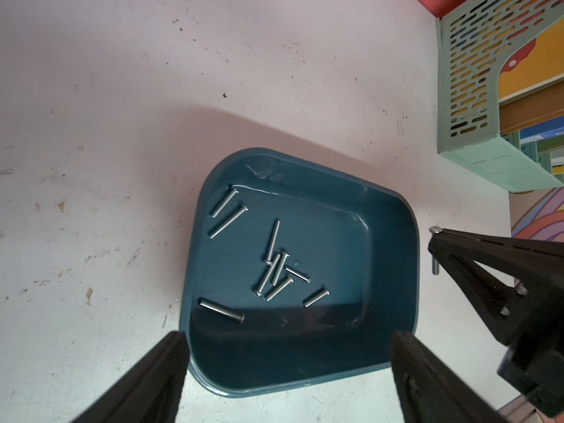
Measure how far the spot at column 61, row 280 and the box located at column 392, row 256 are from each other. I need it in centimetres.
Roughly 31.3 centimetres in a straight line.
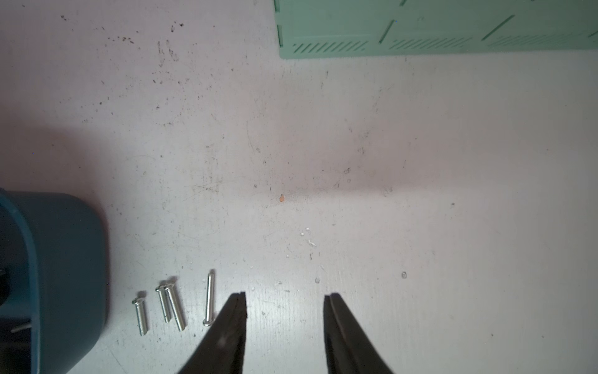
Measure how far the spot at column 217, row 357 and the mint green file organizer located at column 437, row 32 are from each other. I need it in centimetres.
Roughly 22.9 centimetres in a straight line.
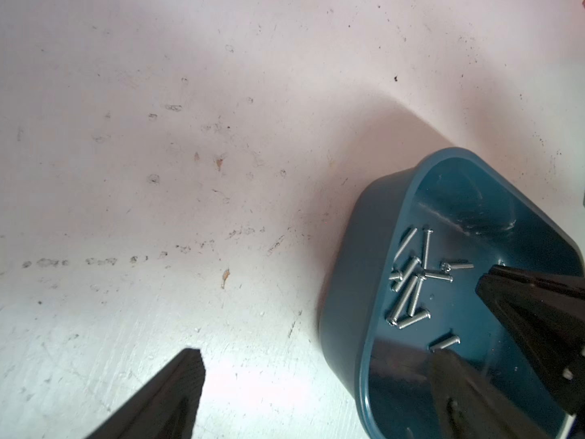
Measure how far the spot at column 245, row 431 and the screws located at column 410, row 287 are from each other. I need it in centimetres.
Roughly 15.2 centimetres in a straight line.
